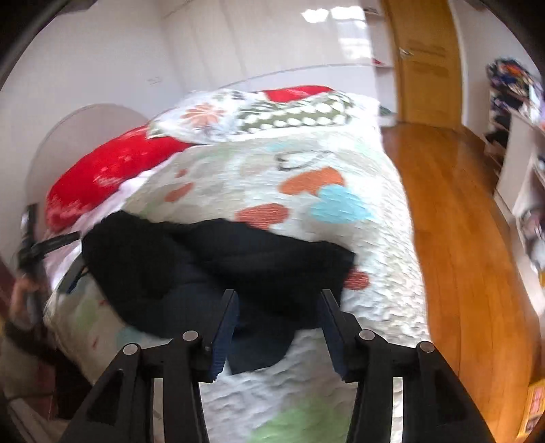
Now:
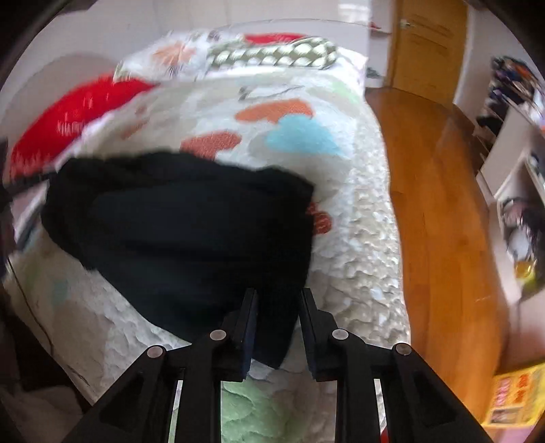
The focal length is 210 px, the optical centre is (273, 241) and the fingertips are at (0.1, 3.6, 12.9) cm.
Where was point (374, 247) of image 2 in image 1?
[402, 294]
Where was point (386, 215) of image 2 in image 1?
[411, 265]
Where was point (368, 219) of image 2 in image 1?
[396, 272]
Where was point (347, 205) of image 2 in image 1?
[379, 264]
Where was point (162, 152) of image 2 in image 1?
[216, 220]
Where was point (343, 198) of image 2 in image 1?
[376, 258]
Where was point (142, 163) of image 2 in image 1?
[196, 229]
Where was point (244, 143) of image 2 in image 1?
[291, 216]
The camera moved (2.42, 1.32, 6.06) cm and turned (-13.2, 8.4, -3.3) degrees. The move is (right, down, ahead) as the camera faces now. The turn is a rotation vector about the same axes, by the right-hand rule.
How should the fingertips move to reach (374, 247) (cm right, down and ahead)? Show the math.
In image 1: (402, 294)
Lens distortion: too large to triangulate
Depth ≈ 18.9 cm
Right of the camera ≈ 9.9 cm
Down from the camera ≈ 0.6 cm
From the fingertips = (right, down, depth) - fingertips = (9.9, 0.6, 18.9) - (0.1, 3.6, 12.9) = (9.8, -3.0, 6.0) cm
Between the fingers? no
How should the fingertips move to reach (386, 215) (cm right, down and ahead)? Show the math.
In image 1: (411, 265)
Lens distortion: too large to triangulate
Depth ≈ 22.9 cm
Right of the camera ≈ 13.8 cm
Down from the camera ≈ -3.1 cm
From the fingertips = (right, down, depth) - fingertips = (13.8, -3.1, 22.9) - (0.1, 3.6, 12.9) = (13.7, -6.7, 10.0) cm
Between the fingers? no
